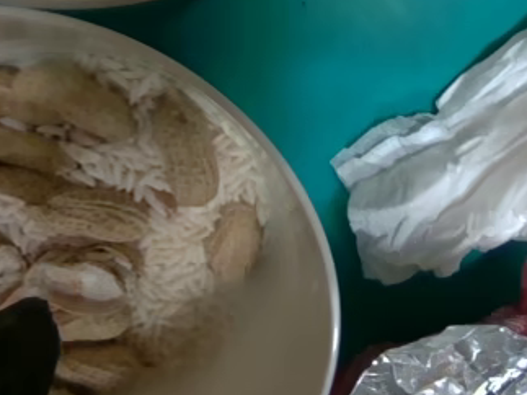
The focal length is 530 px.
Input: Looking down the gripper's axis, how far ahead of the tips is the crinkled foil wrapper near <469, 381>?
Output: 19 mm.
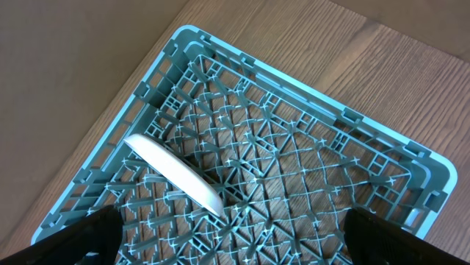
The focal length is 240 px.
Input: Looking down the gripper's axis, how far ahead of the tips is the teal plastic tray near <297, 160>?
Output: 306 mm.
